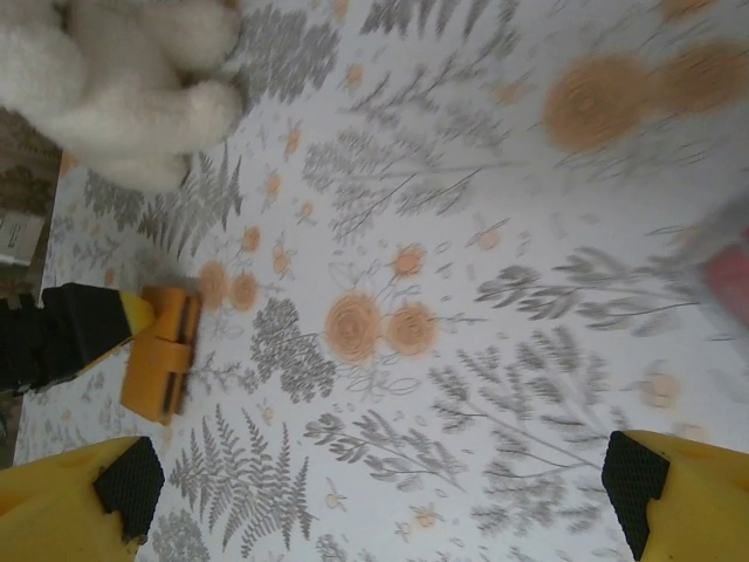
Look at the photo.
Q: Which horizontal and vertical shift centers the end effector on the credit cards @ (732, 275)? Roughly is fine.
A: Shift it 13 centimetres to the right and 0 centimetres up.
Q: Question for the scene: gripper goes 50 centimetres ahead in its facing direction — is the card holder @ (165, 353) still beyond it?
A: Nope.
Q: how much to nudge the hand left or right for the card holder @ (165, 353)
Roughly is fine.
A: Probably 16 centimetres to the left.
Q: If I'm looking through this camera, how far away is the credit cards @ (732, 275)? Roughly is fine.
A: 16 centimetres, roughly.
